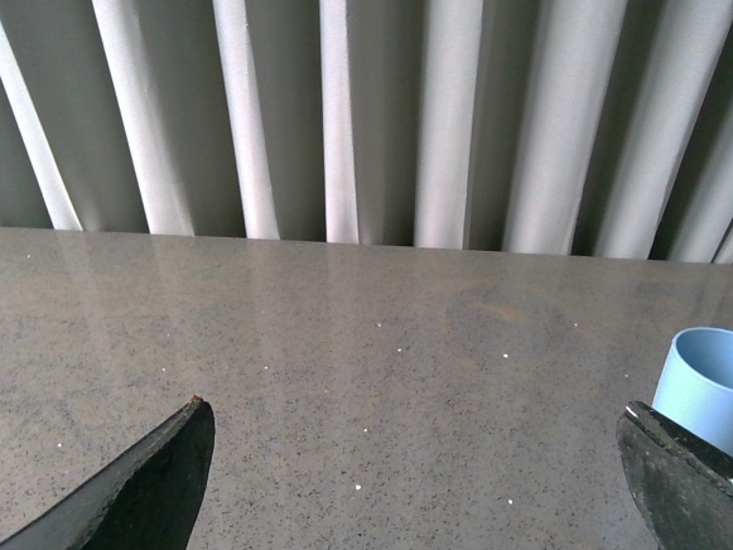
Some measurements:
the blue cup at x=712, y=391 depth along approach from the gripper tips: 18 cm.
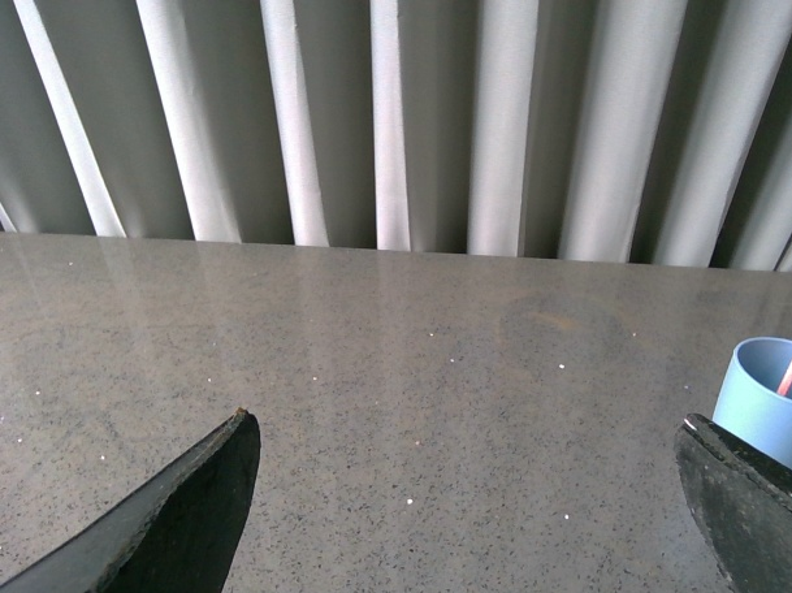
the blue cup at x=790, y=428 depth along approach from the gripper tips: 17 cm.
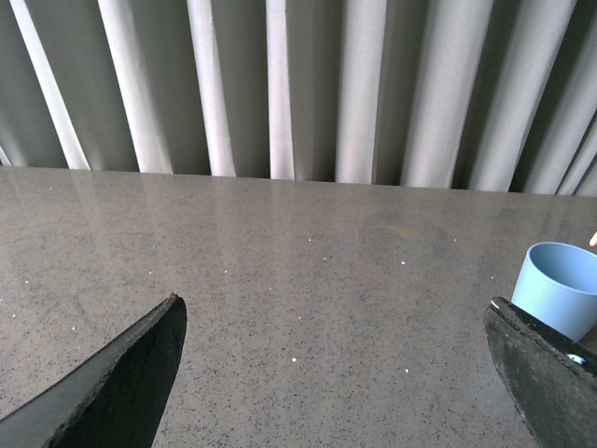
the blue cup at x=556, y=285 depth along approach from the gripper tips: 18 cm.
